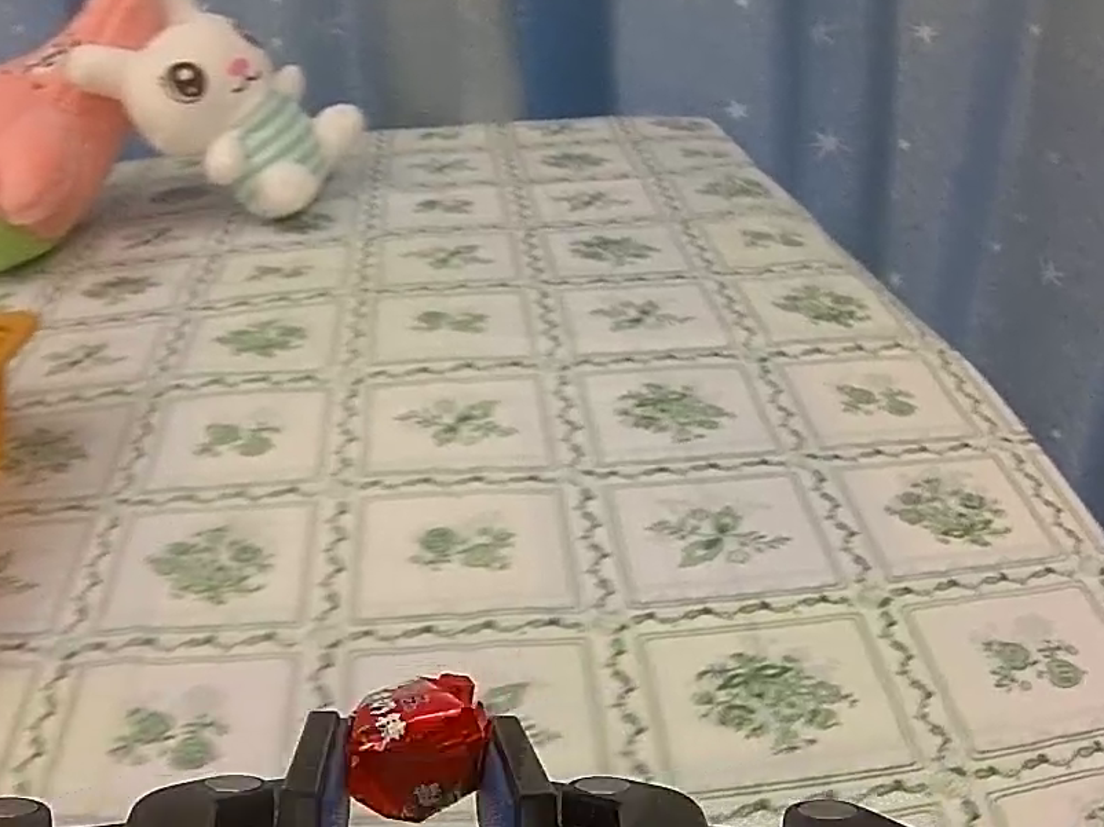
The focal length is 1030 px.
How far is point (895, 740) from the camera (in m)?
0.302
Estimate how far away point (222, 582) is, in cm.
39.6
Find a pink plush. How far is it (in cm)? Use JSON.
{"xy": [13, 141], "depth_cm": 59.5}
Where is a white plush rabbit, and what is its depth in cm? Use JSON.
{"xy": [204, 91], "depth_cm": 62.9}
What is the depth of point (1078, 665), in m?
0.312
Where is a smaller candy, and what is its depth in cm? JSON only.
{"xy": [417, 736], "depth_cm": 13.0}
